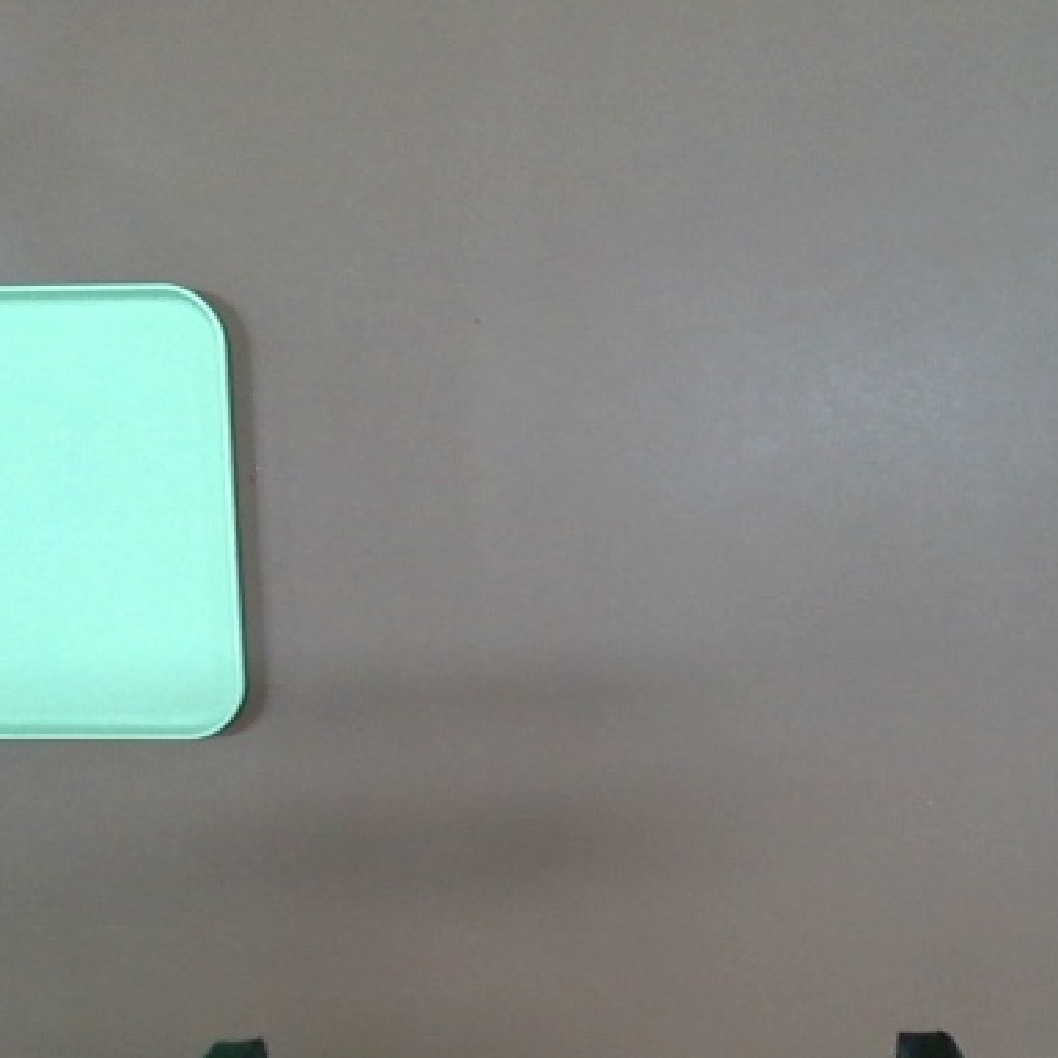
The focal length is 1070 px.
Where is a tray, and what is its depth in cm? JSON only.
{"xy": [4, 548], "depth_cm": 63.5}
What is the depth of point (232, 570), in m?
0.63
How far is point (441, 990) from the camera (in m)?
0.67
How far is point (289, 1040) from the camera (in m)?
0.68
